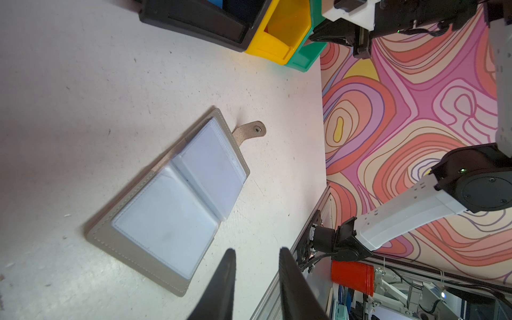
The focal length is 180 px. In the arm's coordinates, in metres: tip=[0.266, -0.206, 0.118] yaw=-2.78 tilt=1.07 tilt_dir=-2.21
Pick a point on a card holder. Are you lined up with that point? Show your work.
Card holder: pixel (177, 199)
Going straight down, the gripper lands at: (153, 225)
Gap right in the image: about 0.022 m
Gap up in the image: about 0.017 m
Image right, in the arm's axes = (cos(yaw), sin(yaw)) = (cos(-2.78), sin(-2.78)) = (-0.935, -0.354)
Image up, in the arm's axes = (-sin(yaw), cos(yaw)) = (0.354, -0.935)
Move = gap right * image right + gap up * image up = 0.022 * (-0.935, -0.354) + 0.017 * (0.354, -0.935) = (-0.015, -0.024) m
New position = tip + move = (0.266, -0.206) + (-0.015, -0.024) = (0.251, -0.230) m
Distance to move = sqrt((-0.015)^2 + (-0.024)^2) = 0.028 m
Lined up (within 0.02 m)? 0.028 >= 0.02, so no
